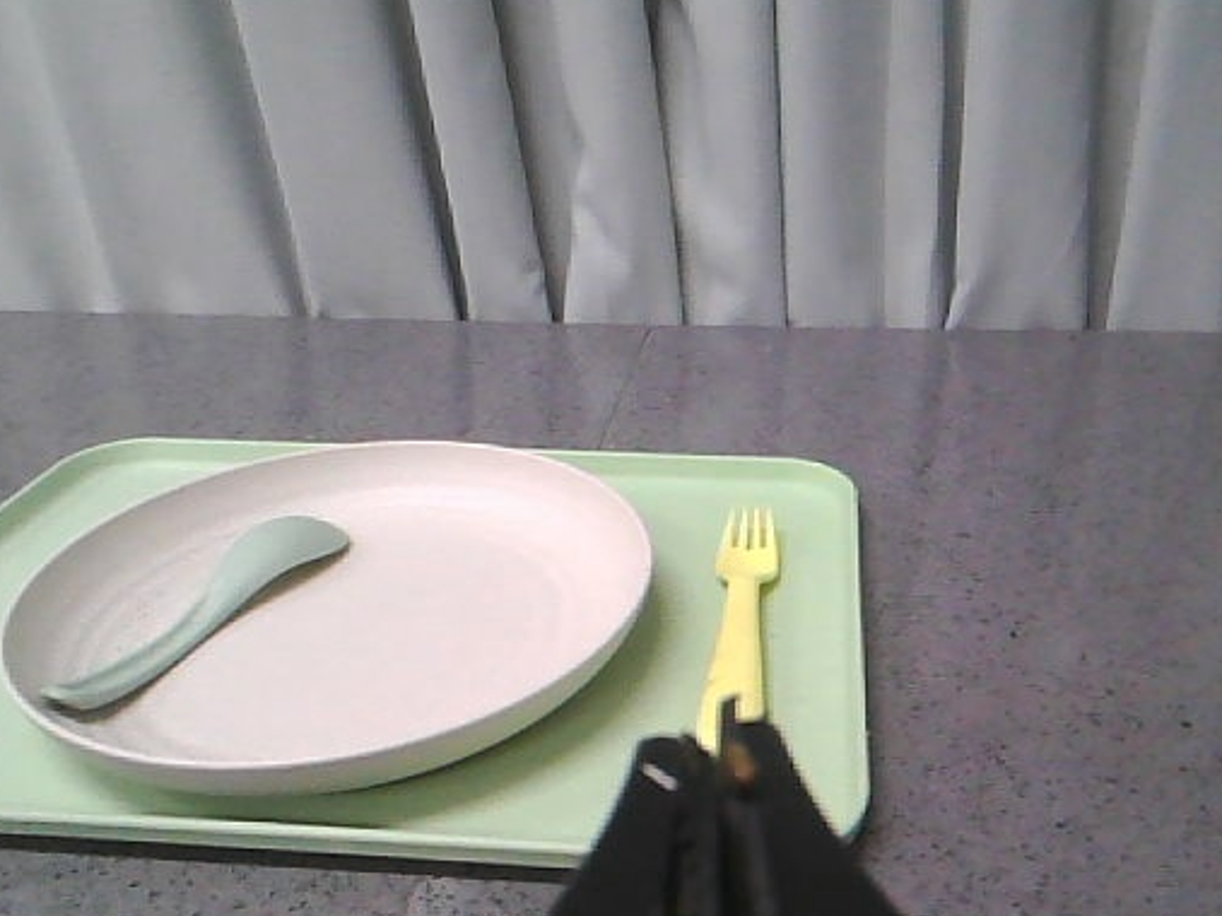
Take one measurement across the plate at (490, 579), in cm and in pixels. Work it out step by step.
Actual span ≈ 21.7 cm
Edges: (10, 684), (651, 556)
Apparent span = √((651 - 10)² + (684 - 556)²) = 654 px
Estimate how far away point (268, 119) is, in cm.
75.0
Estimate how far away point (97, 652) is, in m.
0.435
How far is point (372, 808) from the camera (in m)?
0.364
